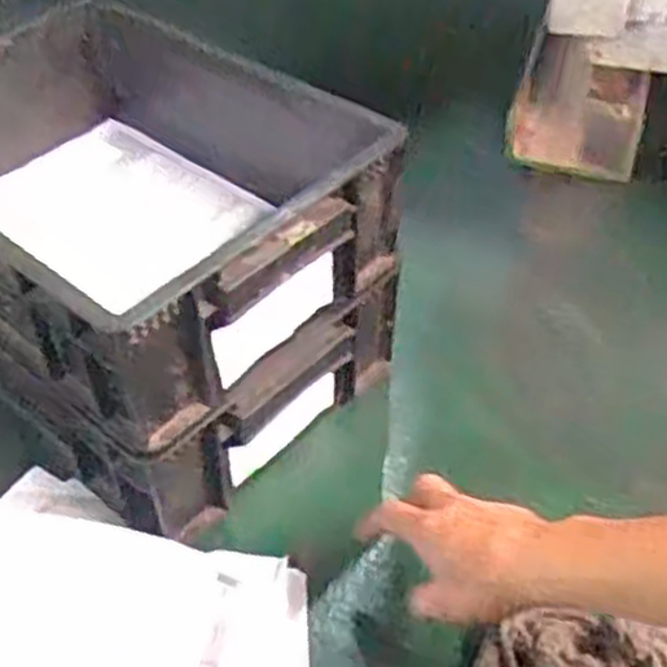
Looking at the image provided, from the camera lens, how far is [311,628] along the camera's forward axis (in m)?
0.597

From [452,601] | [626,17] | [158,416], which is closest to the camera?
[452,601]

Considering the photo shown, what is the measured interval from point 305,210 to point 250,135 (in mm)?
195

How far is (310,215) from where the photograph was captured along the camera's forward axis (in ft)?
1.853

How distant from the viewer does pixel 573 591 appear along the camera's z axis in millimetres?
459

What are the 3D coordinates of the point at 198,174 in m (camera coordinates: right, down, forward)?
(-0.110, -0.130, 0.767)

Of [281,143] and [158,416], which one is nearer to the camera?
[158,416]

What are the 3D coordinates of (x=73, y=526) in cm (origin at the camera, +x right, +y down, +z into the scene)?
(-17.5, 12.9, 63.1)

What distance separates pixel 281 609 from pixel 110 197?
0.377 metres

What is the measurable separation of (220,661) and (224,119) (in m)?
0.395

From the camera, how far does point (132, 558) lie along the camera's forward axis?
0.619 meters

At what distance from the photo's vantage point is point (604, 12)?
28.02 inches

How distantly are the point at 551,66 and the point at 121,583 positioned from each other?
0.525 m

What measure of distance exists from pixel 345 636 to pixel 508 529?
0.518 feet

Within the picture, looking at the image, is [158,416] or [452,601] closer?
[452,601]

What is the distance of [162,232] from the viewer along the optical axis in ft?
2.516

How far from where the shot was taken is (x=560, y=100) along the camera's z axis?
0.827m

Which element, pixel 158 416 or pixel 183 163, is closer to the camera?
pixel 158 416

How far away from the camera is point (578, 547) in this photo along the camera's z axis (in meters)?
0.462

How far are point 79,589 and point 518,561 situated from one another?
0.294 metres

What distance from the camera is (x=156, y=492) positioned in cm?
57.9

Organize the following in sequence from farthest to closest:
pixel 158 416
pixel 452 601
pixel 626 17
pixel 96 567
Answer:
pixel 626 17, pixel 96 567, pixel 158 416, pixel 452 601

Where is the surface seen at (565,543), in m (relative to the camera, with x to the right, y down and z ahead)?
(0.111, 0.100, 0.466)
